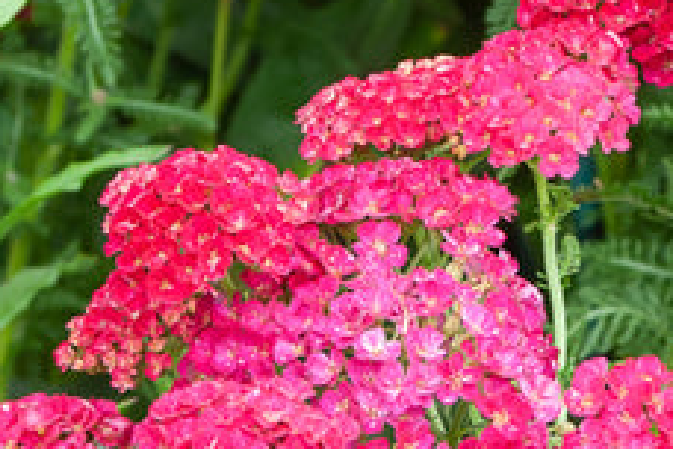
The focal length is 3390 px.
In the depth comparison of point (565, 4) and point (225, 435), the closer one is point (225, 435).
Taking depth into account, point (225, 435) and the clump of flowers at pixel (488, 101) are 0.103 m apart.
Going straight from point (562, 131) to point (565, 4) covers 0.058 m.
